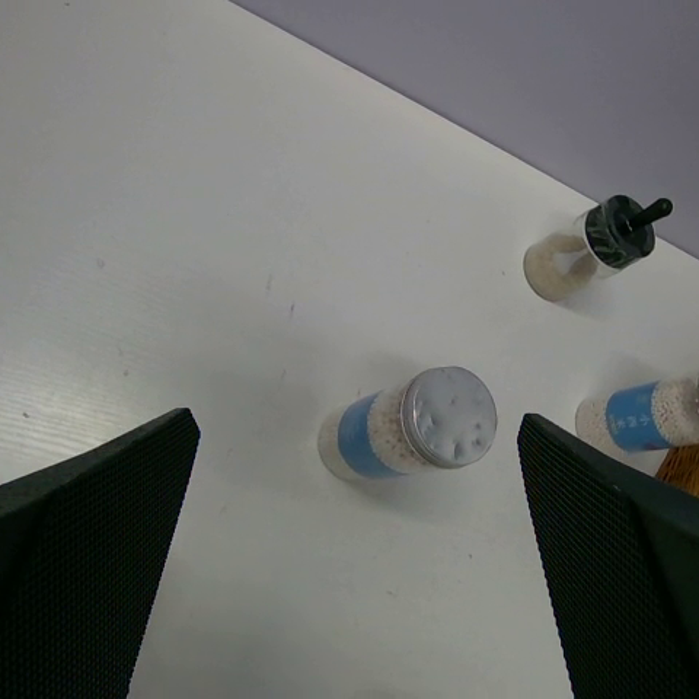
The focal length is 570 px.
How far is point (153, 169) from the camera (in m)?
0.43
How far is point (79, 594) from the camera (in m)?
0.09
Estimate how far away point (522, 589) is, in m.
0.47
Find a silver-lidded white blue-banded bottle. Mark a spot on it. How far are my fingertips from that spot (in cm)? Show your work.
Where the fingertips would meet: pixel (353, 421), depth ~ 14.9 cm
Silver-lidded white blue-banded bottle: pixel (431, 423), depth ~ 31.1 cm
Forward = object depth - fingertip depth = 31.1 - 14.9 = 16.2 cm
Right of the fingertips ~ 3.6 cm
Down from the fingertips ~ 2.0 cm
Total distance = sqrt(forward**2 + right**2 + down**2) = sqrt(16.2**2 + 3.6**2 + 2.0**2) = 16.7 cm
